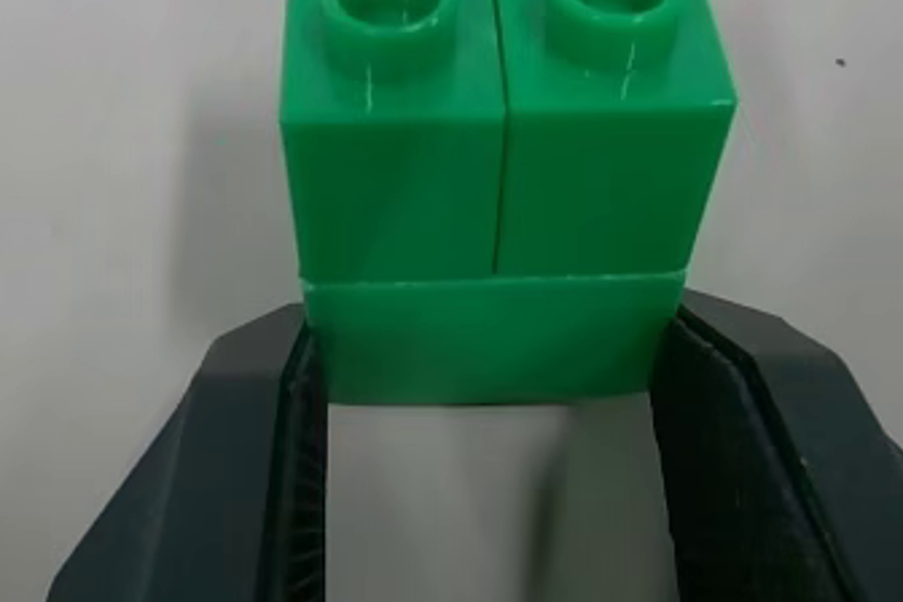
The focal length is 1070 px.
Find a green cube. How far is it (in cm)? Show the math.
Pixel: (506, 103)
Edge pixels: (280, 125), (736, 100)
Span in the image = sqrt((736 - 280)^2 + (125 - 100)^2) = 457 px
Actual span: about 3.2 cm
Depth = focal length * actual span / span in the image = 1070 * 3.2 / 457 = 7.5 cm
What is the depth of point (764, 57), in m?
0.129
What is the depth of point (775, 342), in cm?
8.4
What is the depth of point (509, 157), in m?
0.078
